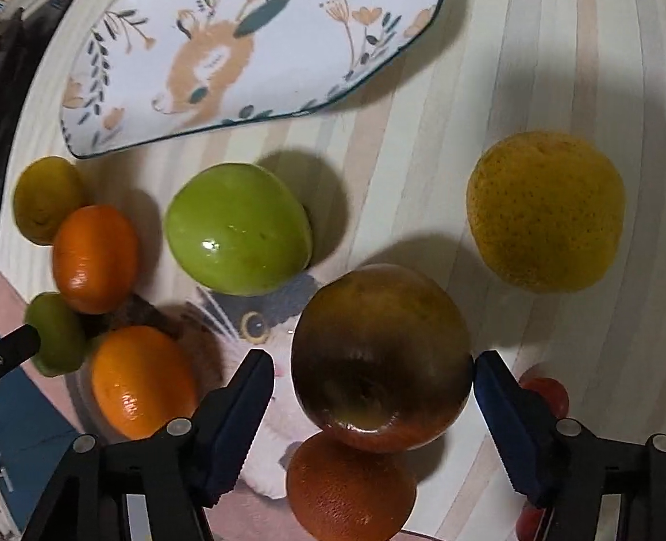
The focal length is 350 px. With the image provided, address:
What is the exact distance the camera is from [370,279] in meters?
0.107

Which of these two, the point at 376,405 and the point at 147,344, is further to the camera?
the point at 147,344

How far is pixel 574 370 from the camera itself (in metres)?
0.125

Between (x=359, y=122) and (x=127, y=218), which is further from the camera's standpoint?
(x=127, y=218)

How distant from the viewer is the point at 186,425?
7.6cm

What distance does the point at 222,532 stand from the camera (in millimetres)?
190

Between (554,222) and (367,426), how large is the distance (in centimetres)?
7.7

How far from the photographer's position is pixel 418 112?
5.65 inches

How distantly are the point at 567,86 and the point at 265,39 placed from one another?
0.505 ft

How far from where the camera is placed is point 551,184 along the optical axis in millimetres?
82

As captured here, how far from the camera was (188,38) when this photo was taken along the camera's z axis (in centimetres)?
17.8

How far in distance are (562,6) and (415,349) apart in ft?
0.608

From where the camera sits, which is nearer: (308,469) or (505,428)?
(505,428)

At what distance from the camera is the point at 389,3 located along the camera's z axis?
135 mm

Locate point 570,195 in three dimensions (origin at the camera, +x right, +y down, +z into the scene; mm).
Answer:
(64, -20, 79)

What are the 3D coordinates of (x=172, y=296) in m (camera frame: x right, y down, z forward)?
(-0.092, 0.015, 0.188)

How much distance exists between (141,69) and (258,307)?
185 mm

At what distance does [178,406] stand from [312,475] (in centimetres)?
7.8

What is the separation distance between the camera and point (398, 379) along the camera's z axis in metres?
0.091

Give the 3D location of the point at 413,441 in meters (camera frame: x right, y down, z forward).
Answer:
(0.023, 0.052, 0.096)

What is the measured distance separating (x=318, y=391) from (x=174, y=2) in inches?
10.44
